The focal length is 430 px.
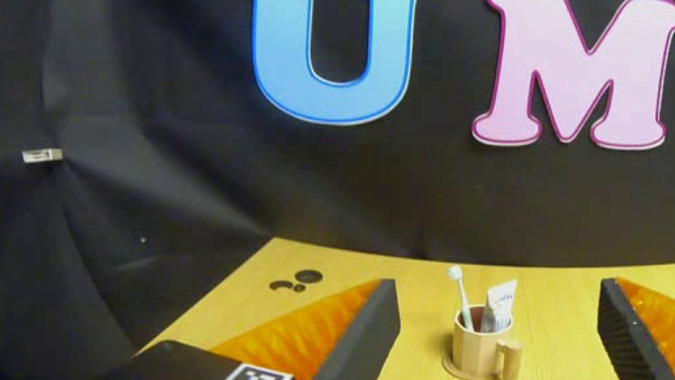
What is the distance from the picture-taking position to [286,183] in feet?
2.76

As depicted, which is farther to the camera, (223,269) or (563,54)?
(223,269)

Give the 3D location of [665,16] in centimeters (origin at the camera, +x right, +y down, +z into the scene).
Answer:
(52.8, -31.8, 47.3)

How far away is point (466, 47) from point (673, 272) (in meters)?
0.69

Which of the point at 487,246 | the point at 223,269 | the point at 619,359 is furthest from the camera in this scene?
the point at 223,269

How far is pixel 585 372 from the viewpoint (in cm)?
47.9

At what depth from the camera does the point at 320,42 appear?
2.191 feet

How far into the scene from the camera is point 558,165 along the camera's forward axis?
2.156 ft

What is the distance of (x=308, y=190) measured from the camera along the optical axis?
0.84 metres

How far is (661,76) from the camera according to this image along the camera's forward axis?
0.52m

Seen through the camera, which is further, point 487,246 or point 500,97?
point 487,246

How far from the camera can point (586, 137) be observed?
24.26 inches

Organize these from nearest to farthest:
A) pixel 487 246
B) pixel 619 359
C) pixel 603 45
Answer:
pixel 619 359 < pixel 603 45 < pixel 487 246

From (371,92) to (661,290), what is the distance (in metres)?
0.71

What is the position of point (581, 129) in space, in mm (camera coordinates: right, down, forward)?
(410, -107, 613)

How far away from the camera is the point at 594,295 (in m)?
0.67

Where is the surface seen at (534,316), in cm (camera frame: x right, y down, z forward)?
(30.8, 26.2, 63.6)

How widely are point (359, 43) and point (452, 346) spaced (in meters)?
0.56

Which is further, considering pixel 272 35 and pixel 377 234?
pixel 377 234

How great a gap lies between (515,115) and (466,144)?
102mm

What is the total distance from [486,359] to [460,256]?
0.34m

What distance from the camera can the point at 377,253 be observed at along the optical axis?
88.7 cm

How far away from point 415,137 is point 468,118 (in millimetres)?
99
